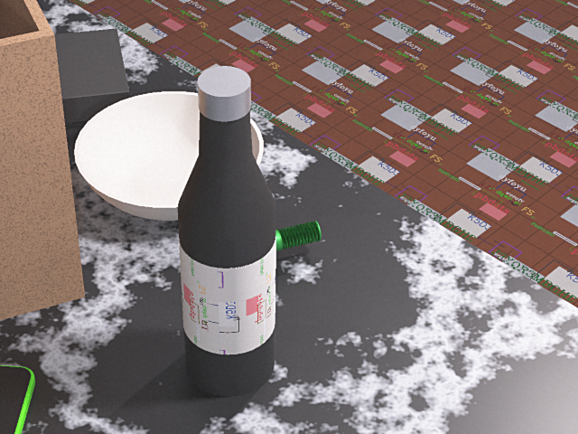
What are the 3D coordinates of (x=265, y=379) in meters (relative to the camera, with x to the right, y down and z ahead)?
(-0.016, 0.107, 0.903)

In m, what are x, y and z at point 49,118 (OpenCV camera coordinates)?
(-0.151, -0.062, 0.858)

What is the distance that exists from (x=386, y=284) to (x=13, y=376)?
0.271 m

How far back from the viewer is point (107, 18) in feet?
9.275

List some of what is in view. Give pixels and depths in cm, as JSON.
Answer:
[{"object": "bowl", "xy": [145, 152], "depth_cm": 107.9}]

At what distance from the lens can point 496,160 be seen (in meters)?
2.487

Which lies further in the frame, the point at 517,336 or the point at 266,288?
the point at 517,336

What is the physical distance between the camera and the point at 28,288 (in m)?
0.939

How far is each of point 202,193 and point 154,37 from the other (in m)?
2.020

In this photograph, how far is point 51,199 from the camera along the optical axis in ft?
2.947

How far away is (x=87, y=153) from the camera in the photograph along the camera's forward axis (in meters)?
1.040

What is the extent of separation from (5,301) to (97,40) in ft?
1.018

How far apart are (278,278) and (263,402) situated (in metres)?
0.118

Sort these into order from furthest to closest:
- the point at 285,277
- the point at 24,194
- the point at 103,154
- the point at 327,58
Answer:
the point at 327,58 → the point at 103,154 → the point at 285,277 → the point at 24,194

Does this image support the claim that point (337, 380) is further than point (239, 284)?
Yes

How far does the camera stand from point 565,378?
0.912m

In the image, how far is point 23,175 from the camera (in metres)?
0.877

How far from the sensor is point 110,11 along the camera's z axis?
9.344 feet
